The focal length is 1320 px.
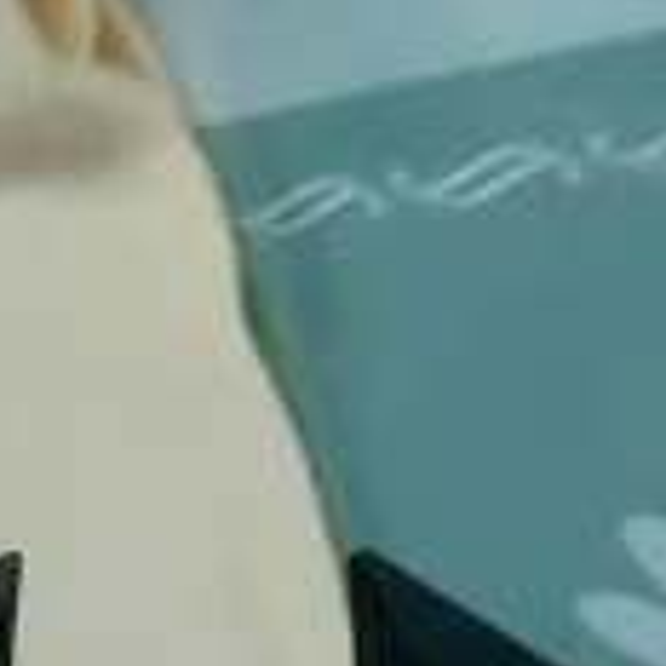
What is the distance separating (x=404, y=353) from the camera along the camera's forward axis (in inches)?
10.42

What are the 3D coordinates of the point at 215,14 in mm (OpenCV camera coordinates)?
(-22, -61, 249)

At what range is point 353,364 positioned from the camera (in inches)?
10.59

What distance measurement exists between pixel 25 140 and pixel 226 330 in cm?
5.8

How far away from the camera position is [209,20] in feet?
0.821

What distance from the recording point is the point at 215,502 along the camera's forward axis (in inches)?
11.54

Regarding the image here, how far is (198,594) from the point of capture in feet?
1.000

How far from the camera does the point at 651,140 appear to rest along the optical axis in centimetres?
23.5

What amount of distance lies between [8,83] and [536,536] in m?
0.142

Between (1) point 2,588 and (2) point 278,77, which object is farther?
(2) point 278,77

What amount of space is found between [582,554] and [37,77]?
0.146 meters

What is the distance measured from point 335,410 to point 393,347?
20 mm

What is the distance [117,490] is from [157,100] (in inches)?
3.68

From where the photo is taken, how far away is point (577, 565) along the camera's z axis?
0.272 meters

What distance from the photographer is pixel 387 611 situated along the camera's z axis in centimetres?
17.5

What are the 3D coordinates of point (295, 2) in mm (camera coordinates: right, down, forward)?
(-7, -61, 245)

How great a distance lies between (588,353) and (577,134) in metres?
0.042

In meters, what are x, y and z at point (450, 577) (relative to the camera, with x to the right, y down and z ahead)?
(0.025, 0.052, 0.283)

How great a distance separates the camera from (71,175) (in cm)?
27.0

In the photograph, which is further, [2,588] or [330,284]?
[330,284]

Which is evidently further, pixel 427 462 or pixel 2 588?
pixel 427 462
